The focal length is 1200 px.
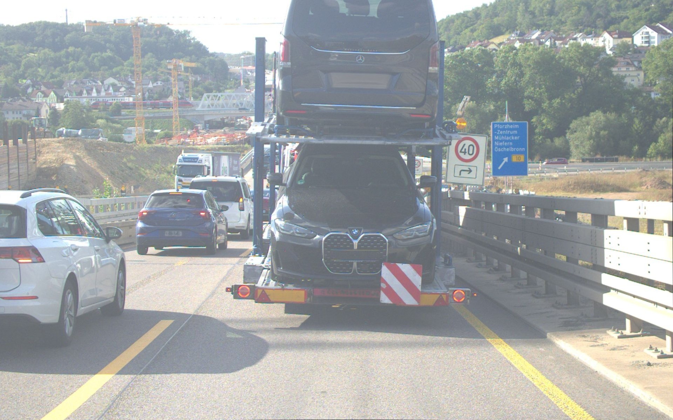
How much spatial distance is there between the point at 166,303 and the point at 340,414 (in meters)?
7.51

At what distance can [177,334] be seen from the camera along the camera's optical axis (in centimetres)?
1220

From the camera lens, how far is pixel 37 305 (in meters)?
10.3

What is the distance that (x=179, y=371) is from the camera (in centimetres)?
992

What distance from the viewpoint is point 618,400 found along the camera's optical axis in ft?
28.9

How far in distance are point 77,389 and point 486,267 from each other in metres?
12.6

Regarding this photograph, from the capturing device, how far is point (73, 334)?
36.2 ft

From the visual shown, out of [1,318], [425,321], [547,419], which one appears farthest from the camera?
[425,321]

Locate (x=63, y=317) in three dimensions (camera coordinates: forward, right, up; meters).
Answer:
(10.61, -2.39, -0.98)

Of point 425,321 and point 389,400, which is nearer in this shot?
point 389,400

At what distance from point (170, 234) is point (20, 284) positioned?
49.9 ft

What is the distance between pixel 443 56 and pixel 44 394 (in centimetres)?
620

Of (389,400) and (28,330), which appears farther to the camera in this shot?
(28,330)

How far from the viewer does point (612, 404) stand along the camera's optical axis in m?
8.60

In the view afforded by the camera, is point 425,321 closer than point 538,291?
Yes

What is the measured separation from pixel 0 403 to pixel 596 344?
5.63 metres

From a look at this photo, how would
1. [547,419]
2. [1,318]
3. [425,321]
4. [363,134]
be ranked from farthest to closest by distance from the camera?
[363,134] → [425,321] → [1,318] → [547,419]

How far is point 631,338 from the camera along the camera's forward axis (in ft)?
37.3

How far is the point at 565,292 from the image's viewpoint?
1548 centimetres

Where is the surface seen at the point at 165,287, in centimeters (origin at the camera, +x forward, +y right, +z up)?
(1761, -248, -120)

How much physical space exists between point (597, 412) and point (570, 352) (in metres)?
2.90

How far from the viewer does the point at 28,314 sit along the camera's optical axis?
1014 centimetres

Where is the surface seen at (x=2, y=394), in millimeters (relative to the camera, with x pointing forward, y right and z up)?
(8679, -2396, -1359)
